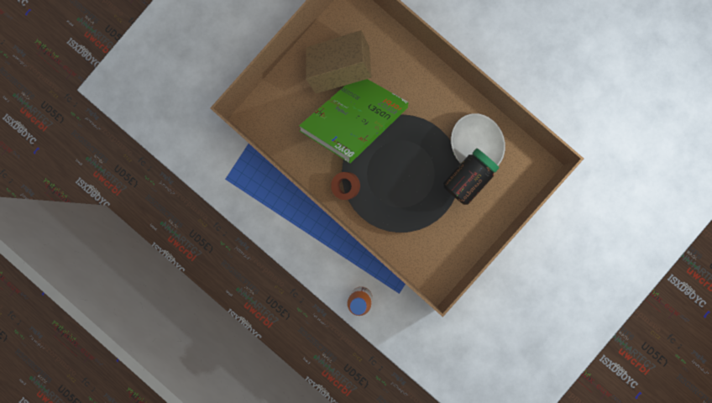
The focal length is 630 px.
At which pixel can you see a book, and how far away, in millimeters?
[353,118], 1233 millimeters

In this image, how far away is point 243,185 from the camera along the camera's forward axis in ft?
4.35

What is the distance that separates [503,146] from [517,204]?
123 mm

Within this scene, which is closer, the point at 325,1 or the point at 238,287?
the point at 325,1

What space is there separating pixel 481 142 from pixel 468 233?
7.55 inches

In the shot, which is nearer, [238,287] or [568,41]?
[568,41]

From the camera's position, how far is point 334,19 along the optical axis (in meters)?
1.33

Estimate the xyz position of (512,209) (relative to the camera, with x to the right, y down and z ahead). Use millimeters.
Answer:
(324, 16, 1293)

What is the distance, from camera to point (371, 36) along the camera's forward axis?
132.2 centimetres

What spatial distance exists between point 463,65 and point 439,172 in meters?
0.22

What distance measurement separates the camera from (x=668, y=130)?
128.8cm

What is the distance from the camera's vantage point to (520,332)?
50.59 inches

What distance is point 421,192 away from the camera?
130.0 cm

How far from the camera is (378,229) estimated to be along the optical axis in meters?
1.30

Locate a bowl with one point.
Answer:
(478, 137)

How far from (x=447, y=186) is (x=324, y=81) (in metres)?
0.32

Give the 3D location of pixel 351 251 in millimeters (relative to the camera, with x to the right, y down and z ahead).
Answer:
(-10, 105, 1308)

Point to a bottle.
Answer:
[359, 300]

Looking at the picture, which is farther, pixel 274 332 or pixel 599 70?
pixel 274 332

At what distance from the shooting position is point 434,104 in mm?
1310

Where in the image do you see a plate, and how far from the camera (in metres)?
(403,176), 1.303 metres
